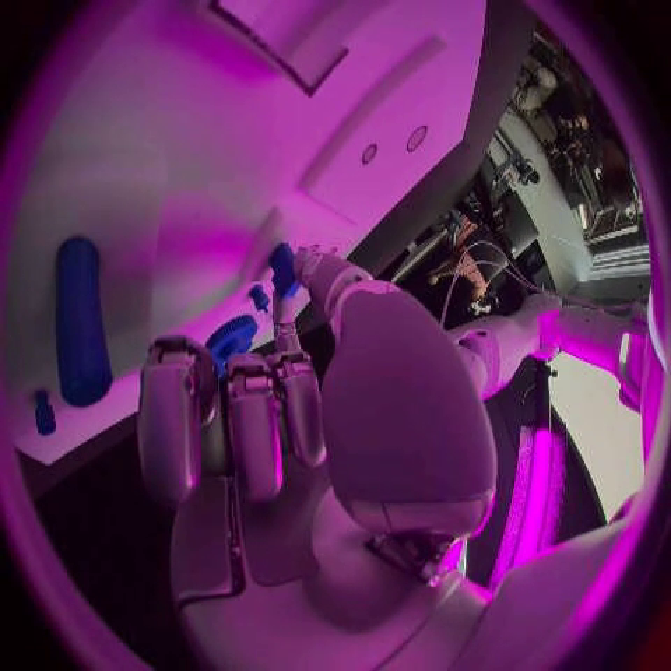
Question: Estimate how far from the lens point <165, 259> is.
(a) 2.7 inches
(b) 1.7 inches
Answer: (a) 2.7 inches

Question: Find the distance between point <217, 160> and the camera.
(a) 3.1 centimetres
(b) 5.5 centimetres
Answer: (b) 5.5 centimetres

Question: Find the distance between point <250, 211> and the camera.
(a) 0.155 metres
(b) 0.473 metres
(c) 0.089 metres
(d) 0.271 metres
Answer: (c) 0.089 metres

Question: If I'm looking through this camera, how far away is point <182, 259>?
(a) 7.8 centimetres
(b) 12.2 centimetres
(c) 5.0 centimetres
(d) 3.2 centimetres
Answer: (a) 7.8 centimetres

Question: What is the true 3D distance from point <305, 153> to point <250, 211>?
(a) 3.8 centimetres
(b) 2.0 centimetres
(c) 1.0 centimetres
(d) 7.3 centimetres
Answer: (a) 3.8 centimetres

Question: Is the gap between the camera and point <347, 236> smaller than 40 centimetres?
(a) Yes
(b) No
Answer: (a) Yes

